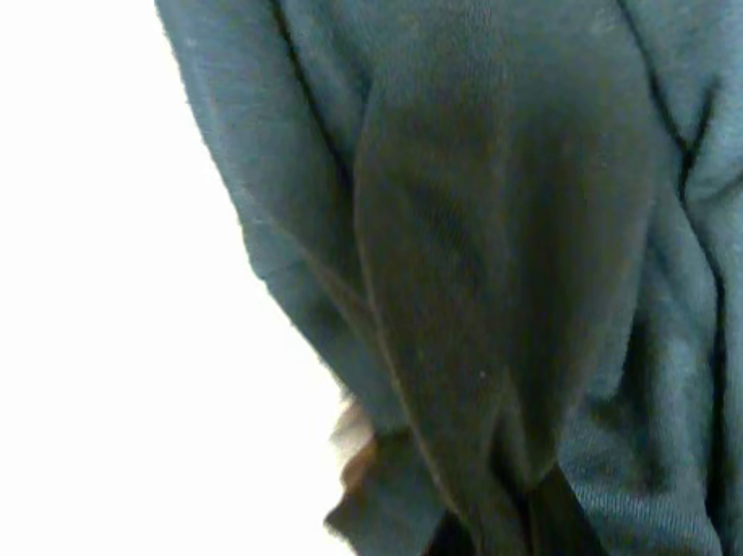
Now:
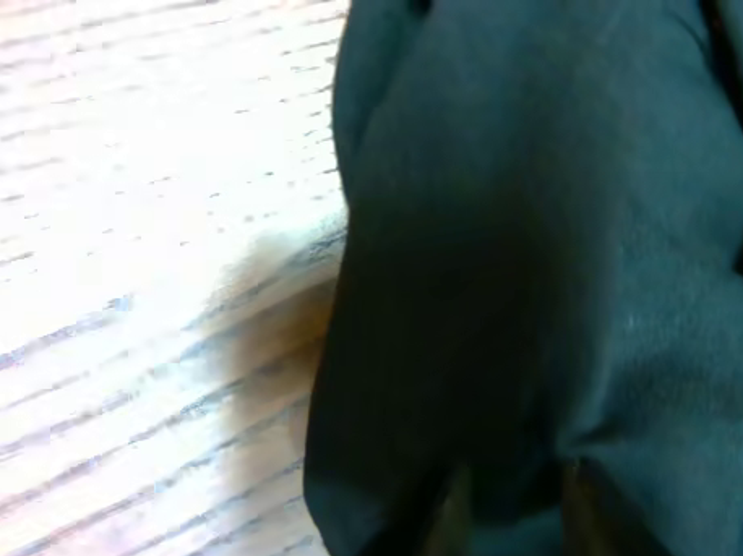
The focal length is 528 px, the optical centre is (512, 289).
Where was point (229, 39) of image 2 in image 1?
out of view
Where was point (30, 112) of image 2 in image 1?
out of view
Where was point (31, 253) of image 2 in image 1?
out of view
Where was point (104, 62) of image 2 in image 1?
out of view
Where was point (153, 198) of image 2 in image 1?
out of view
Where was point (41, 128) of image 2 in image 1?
out of view
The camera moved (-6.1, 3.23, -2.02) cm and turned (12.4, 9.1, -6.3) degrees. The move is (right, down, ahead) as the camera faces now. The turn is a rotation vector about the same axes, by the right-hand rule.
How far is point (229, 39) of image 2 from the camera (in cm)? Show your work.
In image 1: out of view, so can't triangulate
Depth by eye ≈ 11.5 cm
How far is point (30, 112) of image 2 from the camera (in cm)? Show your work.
In image 1: out of view, so can't triangulate
Depth by eye ≈ 10.5 cm
